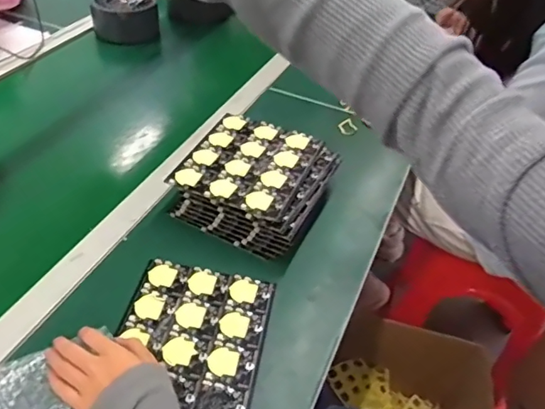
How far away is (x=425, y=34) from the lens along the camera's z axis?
0.295 metres

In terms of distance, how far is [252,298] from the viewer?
57.9 cm

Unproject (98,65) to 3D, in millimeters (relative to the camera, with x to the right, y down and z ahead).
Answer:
(-392, -313, 1105)

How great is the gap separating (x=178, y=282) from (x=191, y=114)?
2.373 feet

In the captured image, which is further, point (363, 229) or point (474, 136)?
point (363, 229)

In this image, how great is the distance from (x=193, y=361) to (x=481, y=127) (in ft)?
1.230

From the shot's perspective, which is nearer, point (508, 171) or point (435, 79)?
point (508, 171)

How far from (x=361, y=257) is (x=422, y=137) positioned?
15.57 inches

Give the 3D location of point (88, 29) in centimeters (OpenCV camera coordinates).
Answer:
(-39.8, -37.8, 105.7)

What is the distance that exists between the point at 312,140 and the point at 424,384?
32.44 inches

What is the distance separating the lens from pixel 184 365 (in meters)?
0.507

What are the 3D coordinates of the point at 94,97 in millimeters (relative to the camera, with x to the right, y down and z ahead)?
(-415, -250, 1138)

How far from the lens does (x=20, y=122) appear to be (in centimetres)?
108.5

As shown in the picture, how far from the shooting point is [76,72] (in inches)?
43.16

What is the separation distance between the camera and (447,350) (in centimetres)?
115.6

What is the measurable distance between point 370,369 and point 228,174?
82.3cm

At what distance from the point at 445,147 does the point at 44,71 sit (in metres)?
1.016

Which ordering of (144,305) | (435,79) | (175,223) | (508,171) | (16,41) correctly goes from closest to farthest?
(508,171)
(435,79)
(144,305)
(175,223)
(16,41)

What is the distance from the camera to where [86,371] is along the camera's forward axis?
45.3 centimetres

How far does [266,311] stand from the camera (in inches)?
22.35

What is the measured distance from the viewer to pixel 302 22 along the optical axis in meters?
0.292

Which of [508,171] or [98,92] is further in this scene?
[98,92]

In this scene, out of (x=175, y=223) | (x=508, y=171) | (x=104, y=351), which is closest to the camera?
(x=508, y=171)
